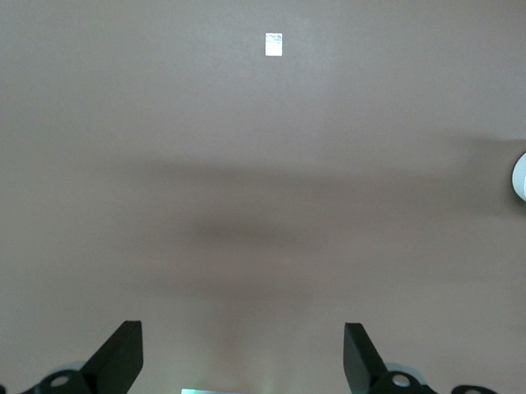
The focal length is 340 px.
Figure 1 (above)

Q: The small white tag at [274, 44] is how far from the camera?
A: Maybe 0.497 m.
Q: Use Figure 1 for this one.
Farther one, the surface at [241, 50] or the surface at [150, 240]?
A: It's the surface at [150, 240].
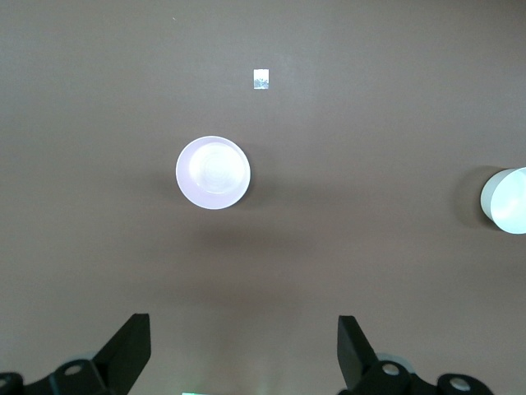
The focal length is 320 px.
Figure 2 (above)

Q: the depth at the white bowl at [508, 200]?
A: I'd say 0.551 m.
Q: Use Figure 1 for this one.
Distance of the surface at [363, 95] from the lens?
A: About 0.519 m from the camera.
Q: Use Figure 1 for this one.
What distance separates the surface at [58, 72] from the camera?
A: 0.505 m.
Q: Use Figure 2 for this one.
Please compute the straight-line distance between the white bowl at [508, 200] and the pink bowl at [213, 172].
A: I get 0.518 m.
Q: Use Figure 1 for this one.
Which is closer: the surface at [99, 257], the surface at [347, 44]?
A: The surface at [347, 44] sits closer.
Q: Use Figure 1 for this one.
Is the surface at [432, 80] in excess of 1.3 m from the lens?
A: No.
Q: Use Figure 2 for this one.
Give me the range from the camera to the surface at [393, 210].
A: It's 0.581 m away.
